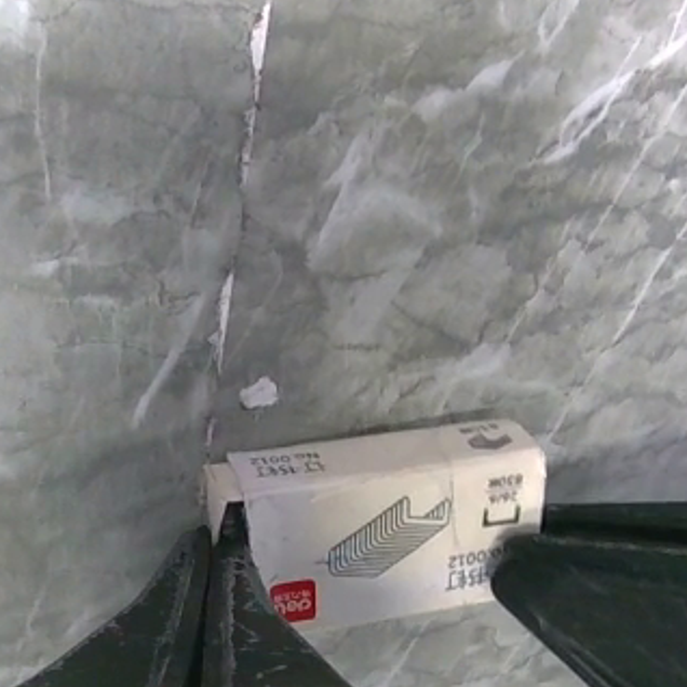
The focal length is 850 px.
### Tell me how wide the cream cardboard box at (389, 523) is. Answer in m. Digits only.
0.033

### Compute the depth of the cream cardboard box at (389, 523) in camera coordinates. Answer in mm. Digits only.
148

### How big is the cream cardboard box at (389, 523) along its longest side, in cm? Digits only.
5.4

